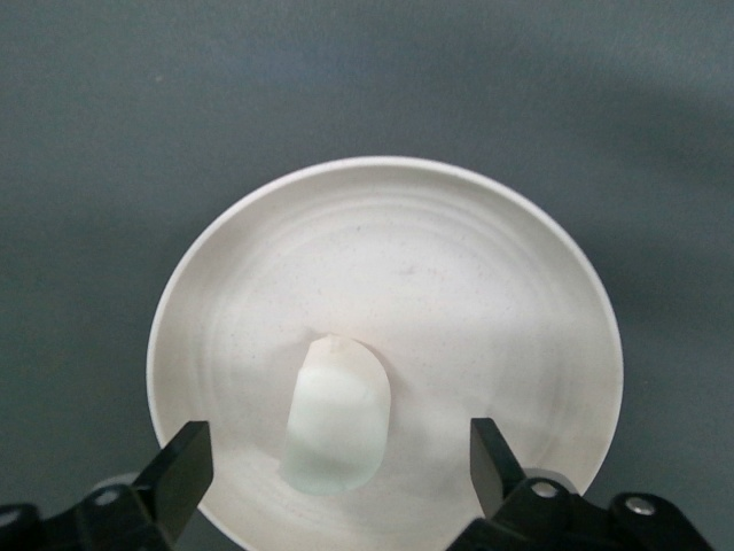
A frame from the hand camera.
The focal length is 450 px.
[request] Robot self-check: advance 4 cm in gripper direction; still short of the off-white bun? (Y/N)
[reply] N
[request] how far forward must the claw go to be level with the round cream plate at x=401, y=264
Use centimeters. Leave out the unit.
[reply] 3.7
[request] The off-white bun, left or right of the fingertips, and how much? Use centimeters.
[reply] 0.3 left
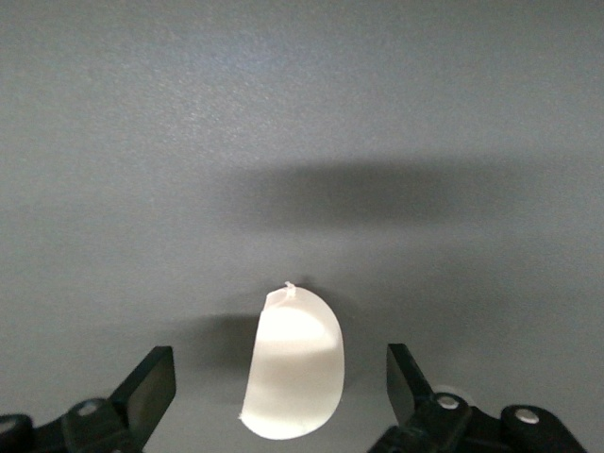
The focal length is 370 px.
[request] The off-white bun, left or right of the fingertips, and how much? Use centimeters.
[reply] 0.6 right
